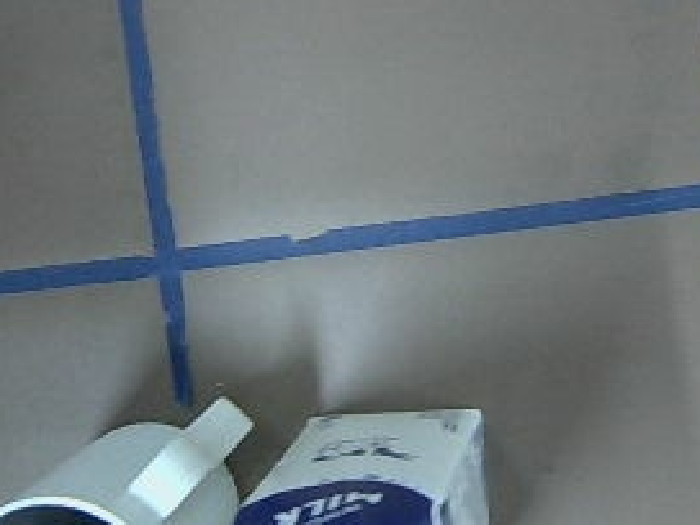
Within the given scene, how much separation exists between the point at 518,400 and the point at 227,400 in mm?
126

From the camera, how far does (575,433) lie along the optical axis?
0.51 metres

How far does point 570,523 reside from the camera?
516mm

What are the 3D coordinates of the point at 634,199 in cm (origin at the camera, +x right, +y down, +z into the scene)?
(11.8, -2.6, 48.5)

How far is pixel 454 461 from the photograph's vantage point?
458 mm

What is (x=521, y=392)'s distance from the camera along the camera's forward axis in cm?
51.1

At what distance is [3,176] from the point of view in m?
0.54

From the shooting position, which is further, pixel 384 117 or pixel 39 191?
pixel 39 191

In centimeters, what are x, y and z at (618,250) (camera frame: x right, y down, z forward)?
(11.2, -0.4, 49.0)

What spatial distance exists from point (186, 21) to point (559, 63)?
0.16m

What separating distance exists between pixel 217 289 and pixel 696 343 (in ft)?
0.67

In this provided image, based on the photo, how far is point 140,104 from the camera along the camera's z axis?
521 mm

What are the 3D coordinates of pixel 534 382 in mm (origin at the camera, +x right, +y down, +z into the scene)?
(78, 51, 509)

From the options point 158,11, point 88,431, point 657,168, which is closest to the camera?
point 657,168

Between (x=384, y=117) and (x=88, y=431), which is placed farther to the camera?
(x=88, y=431)

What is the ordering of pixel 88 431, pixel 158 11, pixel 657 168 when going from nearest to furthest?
1. pixel 657 168
2. pixel 158 11
3. pixel 88 431

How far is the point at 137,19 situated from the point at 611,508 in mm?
289

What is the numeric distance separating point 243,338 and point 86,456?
0.08 metres

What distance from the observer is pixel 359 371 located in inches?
20.62

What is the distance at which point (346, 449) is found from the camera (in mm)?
462

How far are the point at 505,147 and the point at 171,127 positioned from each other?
14.2 centimetres

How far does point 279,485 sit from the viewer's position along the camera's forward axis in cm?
43.9
